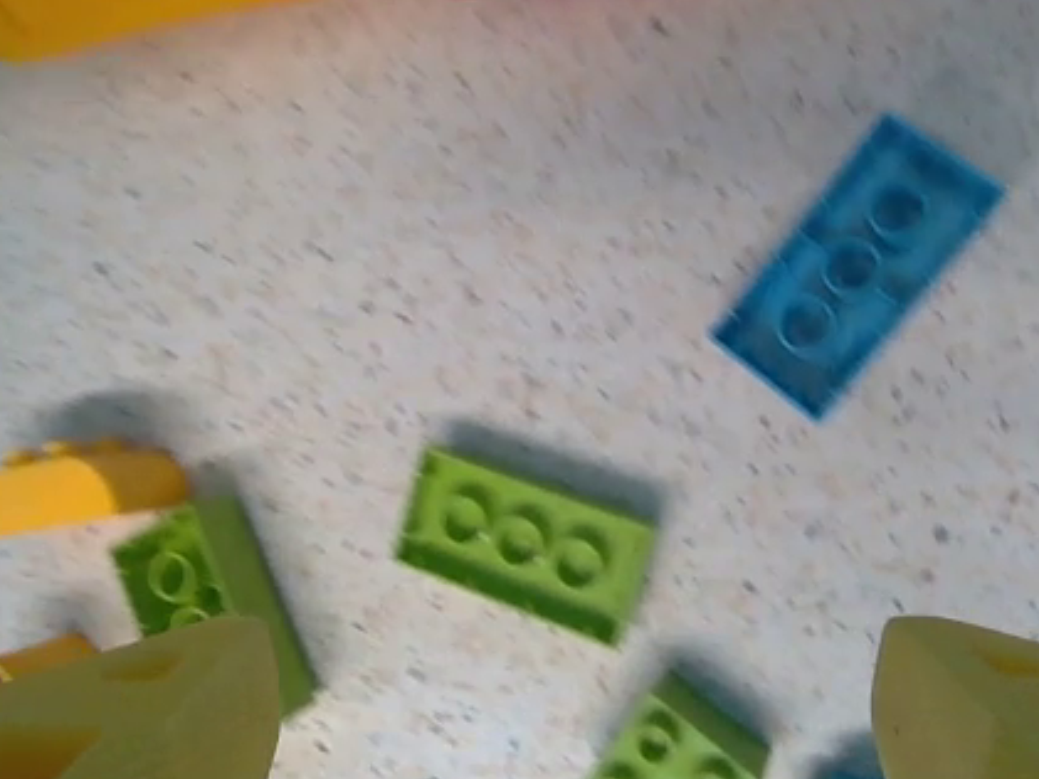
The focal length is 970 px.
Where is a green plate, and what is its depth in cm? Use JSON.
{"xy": [529, 546], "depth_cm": 24.5}
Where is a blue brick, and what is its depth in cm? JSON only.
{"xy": [862, 292], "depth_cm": 20.9}
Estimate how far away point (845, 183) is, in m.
0.214
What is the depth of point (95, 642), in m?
0.297
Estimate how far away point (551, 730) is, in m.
0.249
